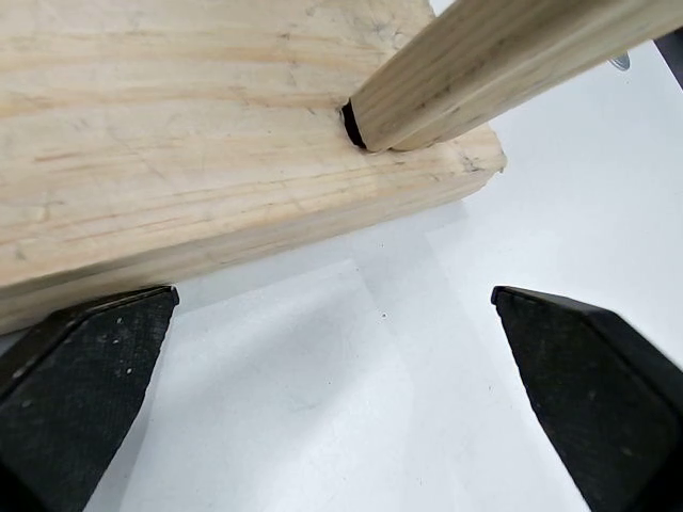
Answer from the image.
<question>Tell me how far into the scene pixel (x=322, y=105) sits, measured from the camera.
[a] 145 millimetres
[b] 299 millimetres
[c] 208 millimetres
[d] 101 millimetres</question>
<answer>d</answer>
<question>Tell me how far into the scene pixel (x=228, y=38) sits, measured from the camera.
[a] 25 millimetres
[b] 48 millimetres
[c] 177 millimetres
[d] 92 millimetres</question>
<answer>d</answer>
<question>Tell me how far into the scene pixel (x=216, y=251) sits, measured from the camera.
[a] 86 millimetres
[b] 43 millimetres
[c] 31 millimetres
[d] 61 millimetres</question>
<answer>a</answer>
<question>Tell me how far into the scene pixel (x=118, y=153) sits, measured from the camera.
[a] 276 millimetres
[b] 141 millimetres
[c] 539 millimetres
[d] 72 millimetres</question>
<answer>d</answer>
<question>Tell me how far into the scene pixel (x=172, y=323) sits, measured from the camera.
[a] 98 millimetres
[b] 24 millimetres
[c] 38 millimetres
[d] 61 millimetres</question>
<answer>a</answer>
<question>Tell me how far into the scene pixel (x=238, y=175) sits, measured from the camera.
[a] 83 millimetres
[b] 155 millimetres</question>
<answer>a</answer>
